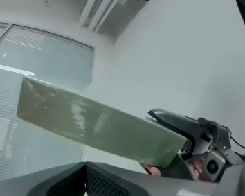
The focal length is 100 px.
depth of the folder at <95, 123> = 13 cm
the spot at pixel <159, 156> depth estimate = 17 cm
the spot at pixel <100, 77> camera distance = 115 cm
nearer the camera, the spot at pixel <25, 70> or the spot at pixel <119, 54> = The spot at pixel <25, 70>
